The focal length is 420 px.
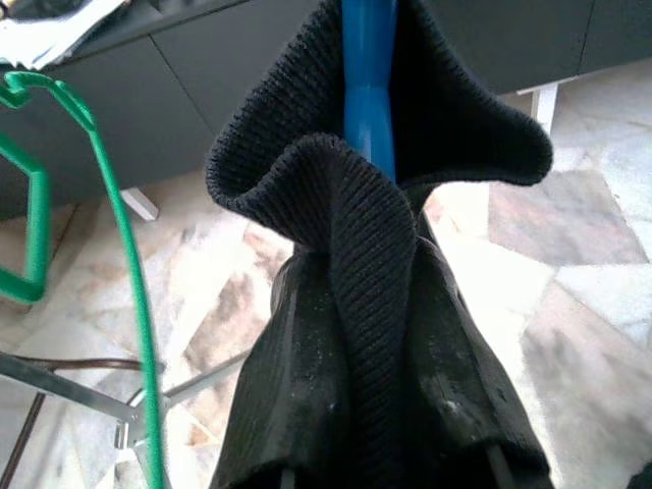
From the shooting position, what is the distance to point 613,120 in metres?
0.953

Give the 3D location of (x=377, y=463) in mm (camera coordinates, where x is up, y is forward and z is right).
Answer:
(-31, 58, 6)

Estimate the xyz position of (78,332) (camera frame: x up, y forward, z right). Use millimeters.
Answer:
(-230, 1094, -684)

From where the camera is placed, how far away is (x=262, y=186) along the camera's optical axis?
6.6 centimetres

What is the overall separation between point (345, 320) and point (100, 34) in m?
0.884

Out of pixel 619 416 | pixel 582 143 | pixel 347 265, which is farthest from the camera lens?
pixel 582 143

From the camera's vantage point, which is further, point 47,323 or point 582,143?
point 47,323

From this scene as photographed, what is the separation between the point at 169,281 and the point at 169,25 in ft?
2.105

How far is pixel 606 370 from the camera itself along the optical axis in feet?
2.283

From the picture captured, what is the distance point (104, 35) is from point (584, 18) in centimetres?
82.8

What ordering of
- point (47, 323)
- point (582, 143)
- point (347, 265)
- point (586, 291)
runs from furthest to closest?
point (47, 323), point (582, 143), point (586, 291), point (347, 265)

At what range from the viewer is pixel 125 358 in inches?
39.43

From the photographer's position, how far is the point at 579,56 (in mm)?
743

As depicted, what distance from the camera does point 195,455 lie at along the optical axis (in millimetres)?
818

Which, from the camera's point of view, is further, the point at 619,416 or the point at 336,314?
the point at 619,416

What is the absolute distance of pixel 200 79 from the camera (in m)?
0.779

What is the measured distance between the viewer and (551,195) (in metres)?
0.901

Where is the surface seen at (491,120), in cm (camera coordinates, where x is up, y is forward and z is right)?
(2.3, 7.4, 2.9)

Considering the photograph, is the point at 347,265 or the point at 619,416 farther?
the point at 619,416

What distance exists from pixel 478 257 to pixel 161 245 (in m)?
0.865

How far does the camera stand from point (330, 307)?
63mm

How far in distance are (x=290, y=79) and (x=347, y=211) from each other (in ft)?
0.090

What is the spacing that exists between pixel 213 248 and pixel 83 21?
22.81 inches
